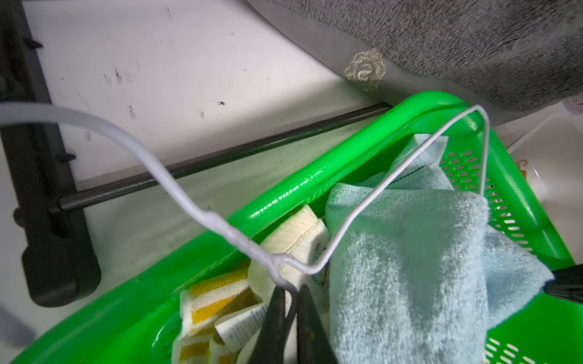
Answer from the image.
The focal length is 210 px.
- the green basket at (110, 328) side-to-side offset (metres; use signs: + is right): -0.081
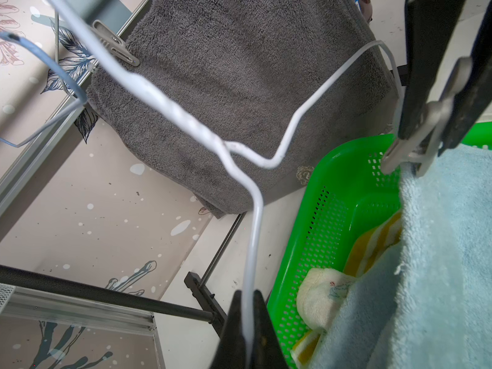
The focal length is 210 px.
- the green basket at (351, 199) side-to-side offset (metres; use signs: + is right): +0.173
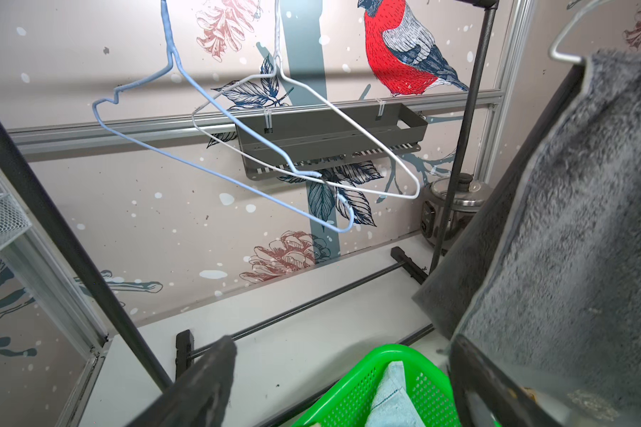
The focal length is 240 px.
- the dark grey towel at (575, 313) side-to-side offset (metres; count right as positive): +0.231
